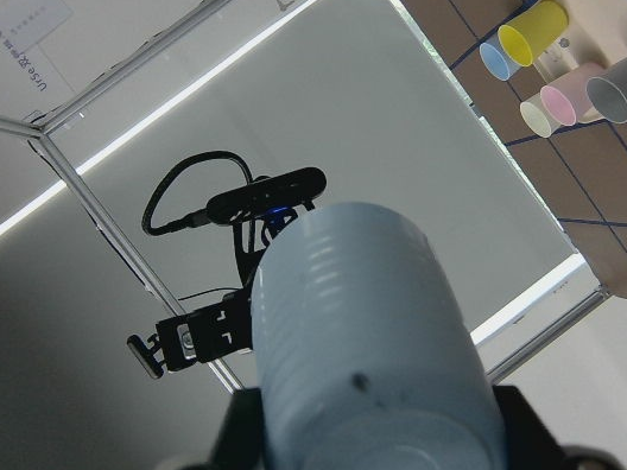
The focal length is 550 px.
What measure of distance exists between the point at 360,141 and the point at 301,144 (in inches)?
10.87

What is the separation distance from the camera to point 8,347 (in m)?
2.448

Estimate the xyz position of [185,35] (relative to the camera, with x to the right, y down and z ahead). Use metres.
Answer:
(-0.311, -0.489, 1.345)

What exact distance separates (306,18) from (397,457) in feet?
8.477

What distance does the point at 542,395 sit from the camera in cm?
260.8

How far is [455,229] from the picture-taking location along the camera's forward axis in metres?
2.597

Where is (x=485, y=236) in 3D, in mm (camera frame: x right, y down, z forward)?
(817, 9, 2603)

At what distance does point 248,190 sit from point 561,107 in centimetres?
62.5

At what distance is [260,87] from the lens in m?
2.512

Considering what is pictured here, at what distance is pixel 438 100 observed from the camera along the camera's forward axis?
8.339 ft

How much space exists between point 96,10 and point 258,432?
2716 millimetres

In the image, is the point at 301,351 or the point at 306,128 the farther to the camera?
the point at 306,128

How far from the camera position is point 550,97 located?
2.793 feet

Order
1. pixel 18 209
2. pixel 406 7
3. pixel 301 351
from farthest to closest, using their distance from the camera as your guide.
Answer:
pixel 18 209
pixel 406 7
pixel 301 351

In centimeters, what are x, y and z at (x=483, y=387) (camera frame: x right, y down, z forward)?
(4.1, 3.6, 13.2)

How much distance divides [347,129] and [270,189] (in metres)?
2.177

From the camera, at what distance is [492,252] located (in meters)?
2.610

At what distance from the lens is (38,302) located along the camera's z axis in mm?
2436

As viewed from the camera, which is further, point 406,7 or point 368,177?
point 368,177

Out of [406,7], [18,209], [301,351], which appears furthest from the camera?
[18,209]

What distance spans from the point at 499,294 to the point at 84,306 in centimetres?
188.8

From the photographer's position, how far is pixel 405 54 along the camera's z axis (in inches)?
99.18

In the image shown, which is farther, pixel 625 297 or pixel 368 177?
pixel 368 177
